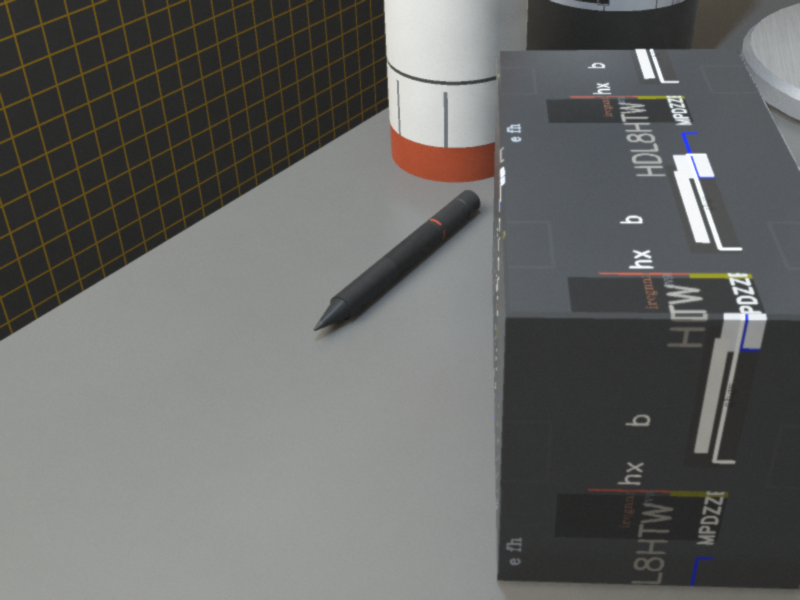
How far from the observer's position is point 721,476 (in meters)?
0.214

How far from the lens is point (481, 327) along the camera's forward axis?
12.52 inches

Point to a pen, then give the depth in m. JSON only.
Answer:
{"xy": [399, 259], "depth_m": 0.337}

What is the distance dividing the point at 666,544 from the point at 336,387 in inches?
4.29

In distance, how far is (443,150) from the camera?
1.263 feet

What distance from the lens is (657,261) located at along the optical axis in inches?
8.06

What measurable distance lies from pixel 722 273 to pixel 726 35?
340 mm

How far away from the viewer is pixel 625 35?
429 millimetres

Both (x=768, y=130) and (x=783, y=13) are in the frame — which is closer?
(x=768, y=130)

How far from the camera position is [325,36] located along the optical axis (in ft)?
3.072

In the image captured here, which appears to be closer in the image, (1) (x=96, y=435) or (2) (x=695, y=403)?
(2) (x=695, y=403)

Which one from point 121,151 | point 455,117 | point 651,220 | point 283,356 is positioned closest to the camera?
point 651,220

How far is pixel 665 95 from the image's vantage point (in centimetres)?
26.7

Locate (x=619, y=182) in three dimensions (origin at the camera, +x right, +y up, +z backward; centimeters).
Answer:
(5.0, 2.7, -23.1)

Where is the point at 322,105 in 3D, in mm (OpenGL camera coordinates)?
(-74, 185, -966)

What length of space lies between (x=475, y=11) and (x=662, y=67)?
93mm

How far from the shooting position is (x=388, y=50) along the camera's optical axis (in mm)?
382

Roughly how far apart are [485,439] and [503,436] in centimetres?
6.7
